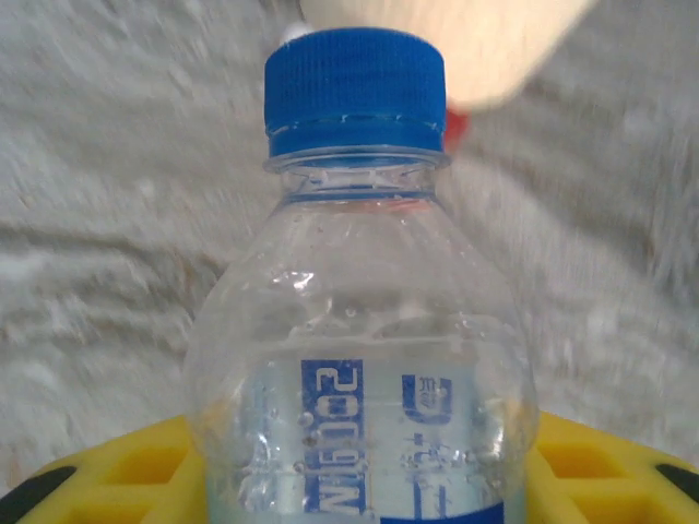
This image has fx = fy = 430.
Q: Order pixel (0, 360) and pixel (320, 37) by distance to the camera: which is closest?
A: Closer: pixel (320, 37)
Q: Has pixel (33, 382) got more than 50 cm of space between it and the camera?
A: no
Q: how far is pixel (33, 382) from pixel (320, 37) in real life
A: About 23 cm.
Q: Out of pixel (635, 159) and pixel (318, 269), which is closer in?
A: Pixel (318, 269) is closer.
Q: I want the one farther from the camera, pixel (170, 395) or pixel (301, 150).
A: Pixel (170, 395) lies farther out.
Q: Distance between pixel (301, 150) and pixel (318, 269) please
A: About 2 cm apart.
